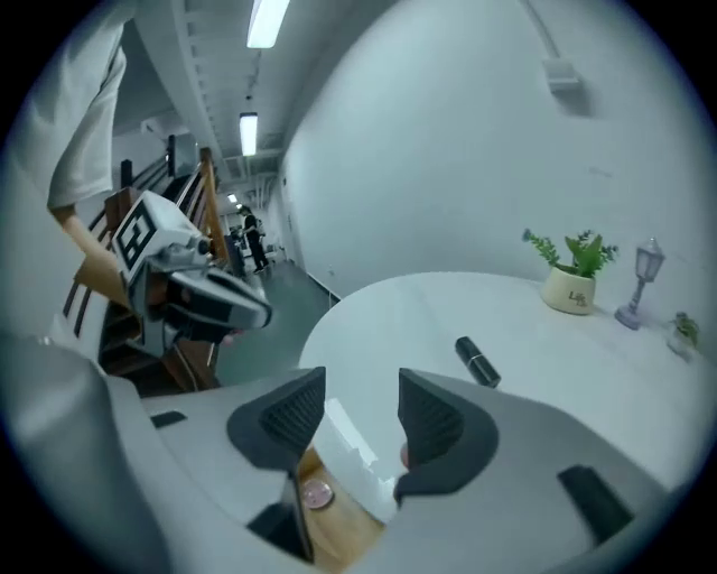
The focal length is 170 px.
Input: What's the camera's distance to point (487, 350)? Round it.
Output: 20 cm
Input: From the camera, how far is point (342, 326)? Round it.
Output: 29 cm
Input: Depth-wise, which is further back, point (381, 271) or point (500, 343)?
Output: point (381, 271)
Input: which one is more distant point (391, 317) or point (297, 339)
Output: point (297, 339)
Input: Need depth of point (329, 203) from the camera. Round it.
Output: 139 cm
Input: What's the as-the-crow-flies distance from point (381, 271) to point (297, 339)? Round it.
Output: 96 cm
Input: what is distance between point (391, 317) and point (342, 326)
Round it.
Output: 9 cm
